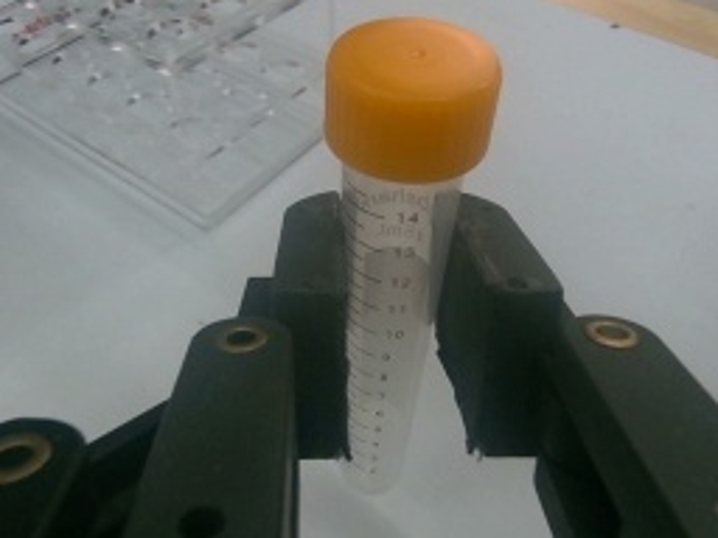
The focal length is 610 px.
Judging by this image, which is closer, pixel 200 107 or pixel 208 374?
pixel 208 374

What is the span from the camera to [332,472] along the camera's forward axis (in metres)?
0.175

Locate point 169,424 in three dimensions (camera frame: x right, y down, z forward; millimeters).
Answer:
(-19, 15, 60)

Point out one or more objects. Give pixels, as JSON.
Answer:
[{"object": "clear graduated tube", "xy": [391, 323]}]

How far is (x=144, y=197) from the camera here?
24.4 centimetres

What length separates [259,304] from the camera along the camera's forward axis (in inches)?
3.50

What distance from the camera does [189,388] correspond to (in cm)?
6.6

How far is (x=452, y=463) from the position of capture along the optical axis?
0.178 meters

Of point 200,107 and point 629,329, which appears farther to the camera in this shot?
point 200,107

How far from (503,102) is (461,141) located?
0.240 m

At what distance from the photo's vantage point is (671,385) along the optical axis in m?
0.067

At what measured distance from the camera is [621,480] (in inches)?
2.32

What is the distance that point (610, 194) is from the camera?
252 millimetres

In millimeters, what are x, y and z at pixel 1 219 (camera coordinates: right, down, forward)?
(-140, -19, 234)

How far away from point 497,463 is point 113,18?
18.9cm

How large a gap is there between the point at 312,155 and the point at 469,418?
7.64 inches

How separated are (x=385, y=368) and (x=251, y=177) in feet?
0.537

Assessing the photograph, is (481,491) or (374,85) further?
(481,491)
